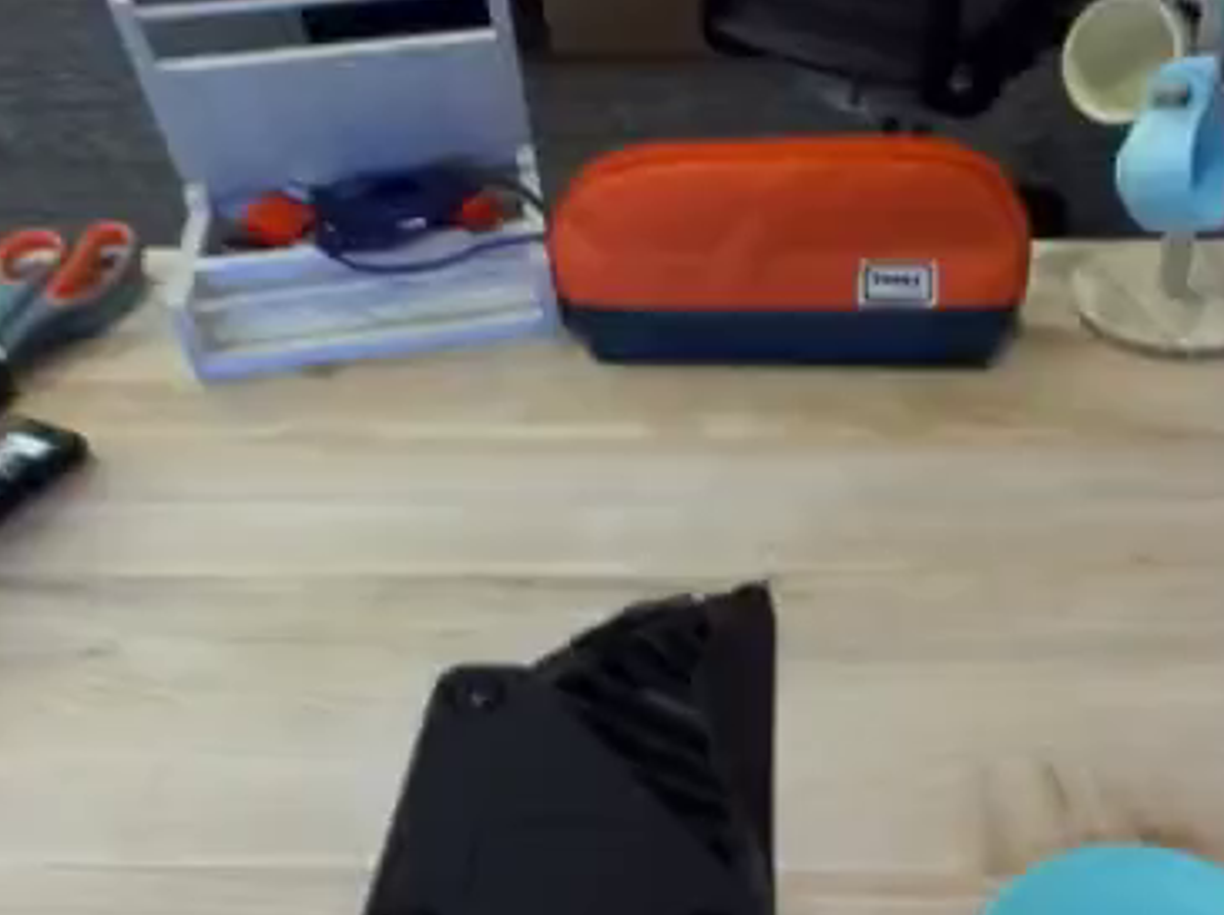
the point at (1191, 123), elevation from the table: 4.6 in
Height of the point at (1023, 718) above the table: 0.0 in
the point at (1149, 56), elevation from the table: 4.9 in
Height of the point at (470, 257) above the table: 1.3 in
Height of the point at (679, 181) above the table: 3.4 in
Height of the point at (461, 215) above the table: 1.6 in
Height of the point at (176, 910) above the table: 0.0 in
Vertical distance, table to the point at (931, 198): 3.1 in
